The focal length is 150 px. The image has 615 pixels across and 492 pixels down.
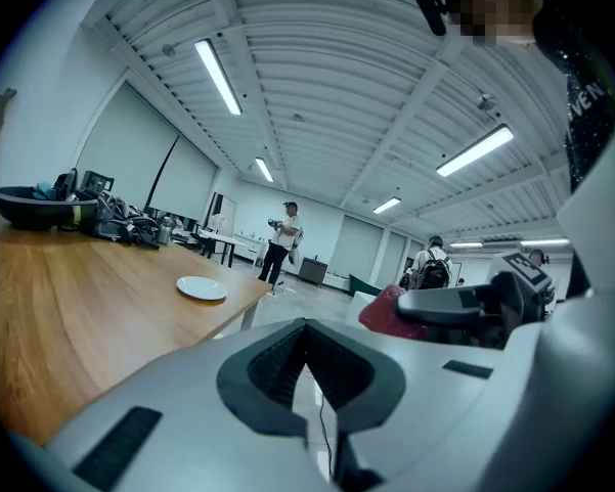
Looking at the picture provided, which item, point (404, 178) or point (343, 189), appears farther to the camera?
point (343, 189)

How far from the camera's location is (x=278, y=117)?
2160 mm

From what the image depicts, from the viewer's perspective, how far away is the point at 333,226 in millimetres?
4955

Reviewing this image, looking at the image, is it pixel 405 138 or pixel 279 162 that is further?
pixel 279 162

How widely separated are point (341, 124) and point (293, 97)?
0.84 meters

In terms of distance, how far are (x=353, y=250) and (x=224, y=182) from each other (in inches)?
188.59

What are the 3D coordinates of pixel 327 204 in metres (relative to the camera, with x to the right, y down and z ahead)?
(0.682, -1.394, 4.985)

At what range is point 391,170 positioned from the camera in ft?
8.74

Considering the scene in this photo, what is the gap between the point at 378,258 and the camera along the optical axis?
4.82m

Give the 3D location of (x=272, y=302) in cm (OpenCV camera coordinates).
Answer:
(-61.3, 100.3, 262.0)

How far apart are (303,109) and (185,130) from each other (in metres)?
2.80

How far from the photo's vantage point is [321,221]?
16.373 ft

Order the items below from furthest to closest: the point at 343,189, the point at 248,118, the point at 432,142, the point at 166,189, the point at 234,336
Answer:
the point at 343,189 → the point at 166,189 → the point at 248,118 → the point at 432,142 → the point at 234,336

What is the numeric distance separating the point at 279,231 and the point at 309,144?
1.85 meters

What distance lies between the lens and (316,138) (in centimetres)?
250.5

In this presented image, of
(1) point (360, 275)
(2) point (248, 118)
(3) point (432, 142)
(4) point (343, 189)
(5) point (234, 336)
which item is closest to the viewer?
(5) point (234, 336)

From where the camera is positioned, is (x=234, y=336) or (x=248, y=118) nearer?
(x=234, y=336)

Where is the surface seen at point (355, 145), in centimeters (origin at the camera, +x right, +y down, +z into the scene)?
(86.4, -178.2, 238.7)

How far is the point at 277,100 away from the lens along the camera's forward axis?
1808 mm

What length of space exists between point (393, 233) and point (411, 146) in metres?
3.40

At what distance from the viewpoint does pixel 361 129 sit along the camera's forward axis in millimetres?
1976

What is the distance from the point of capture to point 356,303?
254.6 cm

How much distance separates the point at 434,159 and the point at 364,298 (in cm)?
256.9
